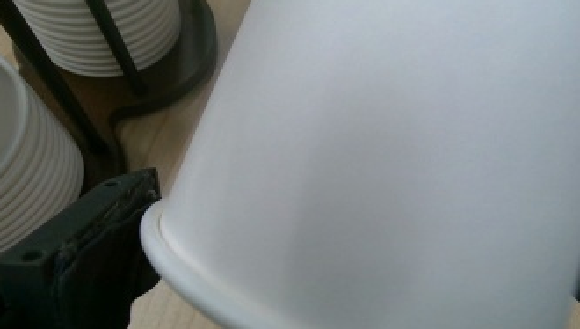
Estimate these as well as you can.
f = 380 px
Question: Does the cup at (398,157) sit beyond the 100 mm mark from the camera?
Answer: nope

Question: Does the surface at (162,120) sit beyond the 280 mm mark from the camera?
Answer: nope

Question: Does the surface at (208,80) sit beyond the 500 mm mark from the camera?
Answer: nope

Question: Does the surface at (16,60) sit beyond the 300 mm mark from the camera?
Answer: nope

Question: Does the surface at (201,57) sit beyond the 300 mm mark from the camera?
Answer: nope

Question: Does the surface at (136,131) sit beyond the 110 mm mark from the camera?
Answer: yep

